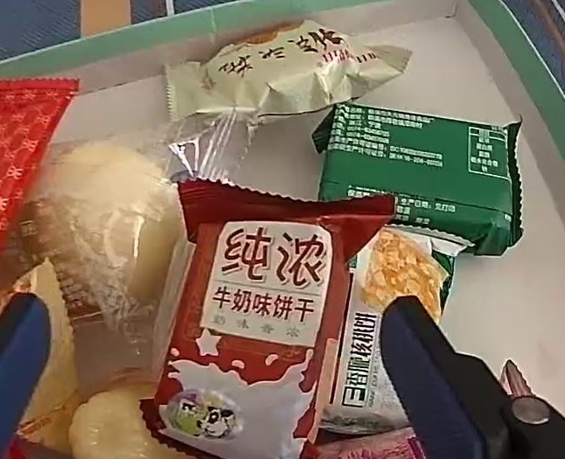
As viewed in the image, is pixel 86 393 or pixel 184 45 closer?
pixel 86 393

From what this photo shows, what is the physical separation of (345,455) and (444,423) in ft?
0.231

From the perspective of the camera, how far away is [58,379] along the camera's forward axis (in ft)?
0.483

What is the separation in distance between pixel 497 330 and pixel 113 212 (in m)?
0.140

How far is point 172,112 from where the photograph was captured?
0.688ft

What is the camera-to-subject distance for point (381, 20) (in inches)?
9.11

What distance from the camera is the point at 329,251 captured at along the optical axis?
0.459 feet

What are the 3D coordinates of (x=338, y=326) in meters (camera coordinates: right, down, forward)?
(0.016, 0.027, 0.148)

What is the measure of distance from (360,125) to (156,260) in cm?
8.4

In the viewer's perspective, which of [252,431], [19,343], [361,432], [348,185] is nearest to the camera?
[19,343]

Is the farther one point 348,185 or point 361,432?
point 348,185

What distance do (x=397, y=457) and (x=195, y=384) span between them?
61mm

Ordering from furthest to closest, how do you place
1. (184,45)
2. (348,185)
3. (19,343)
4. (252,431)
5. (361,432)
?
1. (184,45)
2. (348,185)
3. (361,432)
4. (252,431)
5. (19,343)

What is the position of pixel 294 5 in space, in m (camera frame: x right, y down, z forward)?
(0.007, -0.095, 0.215)

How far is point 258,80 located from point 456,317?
0.362 feet

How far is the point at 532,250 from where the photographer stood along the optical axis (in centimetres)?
19.6

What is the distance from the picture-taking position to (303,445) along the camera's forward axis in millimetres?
129

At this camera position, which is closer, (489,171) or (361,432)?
(361,432)

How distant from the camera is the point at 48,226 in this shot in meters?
0.150

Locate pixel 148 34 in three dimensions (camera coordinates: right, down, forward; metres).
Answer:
(-0.056, -0.082, 0.211)

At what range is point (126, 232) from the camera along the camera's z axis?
15.4 cm

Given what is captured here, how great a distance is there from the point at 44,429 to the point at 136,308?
0.157 ft

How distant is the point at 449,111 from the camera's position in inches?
8.66
